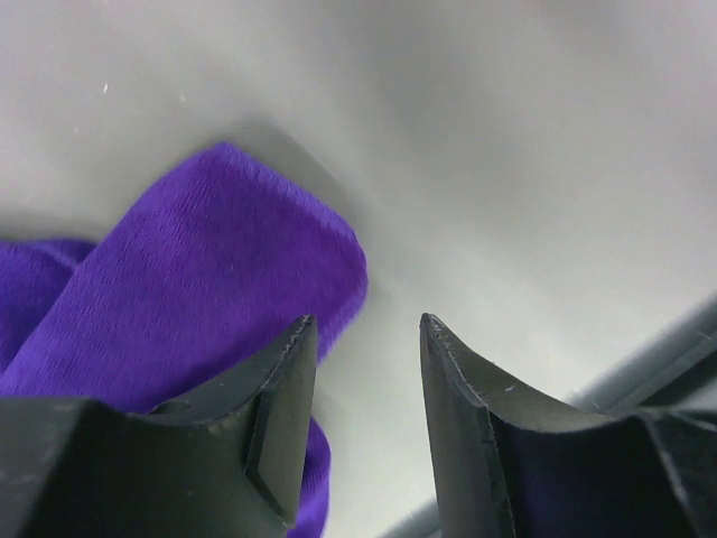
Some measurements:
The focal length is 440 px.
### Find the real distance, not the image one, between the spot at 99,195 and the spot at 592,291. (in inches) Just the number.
8.0

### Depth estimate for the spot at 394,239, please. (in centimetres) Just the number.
17.4

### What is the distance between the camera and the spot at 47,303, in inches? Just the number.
6.2

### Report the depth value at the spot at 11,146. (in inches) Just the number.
6.1

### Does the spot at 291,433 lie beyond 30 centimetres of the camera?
No

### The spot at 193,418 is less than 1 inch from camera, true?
No

